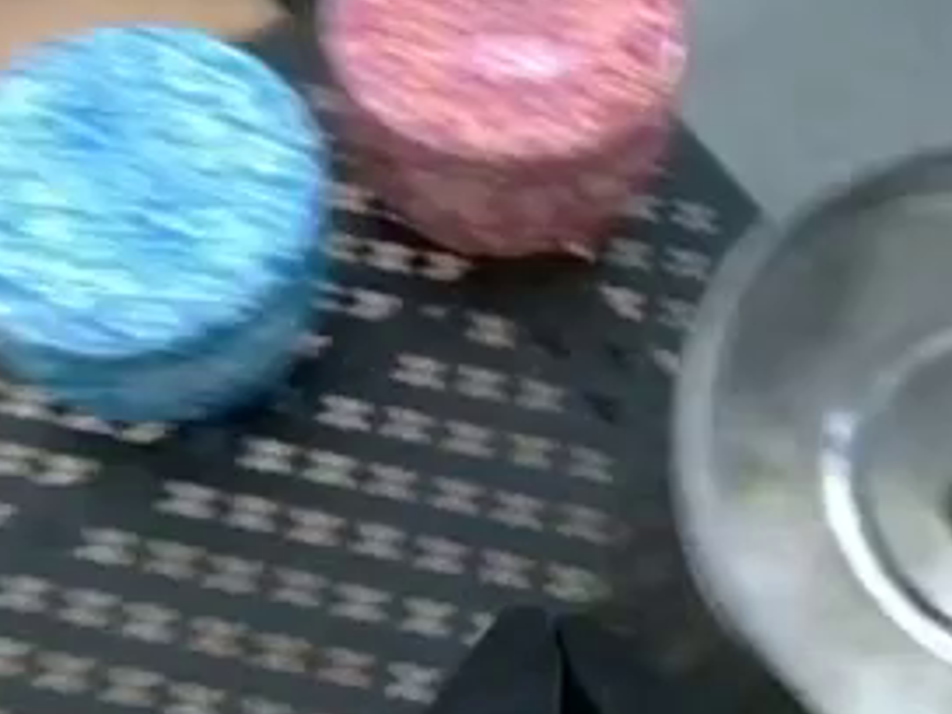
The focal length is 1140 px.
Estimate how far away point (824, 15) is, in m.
1.489
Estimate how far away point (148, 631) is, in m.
0.189
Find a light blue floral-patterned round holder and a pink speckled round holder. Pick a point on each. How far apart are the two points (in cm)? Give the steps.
Light blue floral-patterned round holder: pixel (120, 211), depth ≈ 17.5 cm
Pink speckled round holder: pixel (502, 15), depth ≈ 19.1 cm
Gap in the image plane ≈ 7.0 cm
Depth gap = 19.1 - 17.5 = 1.6 cm
Total distance = sqrt(gap in the image plane^2 + depth gap^2) = sqrt(7.0^2 + 1.6^2) = 7.2 cm
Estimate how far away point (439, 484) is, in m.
0.201
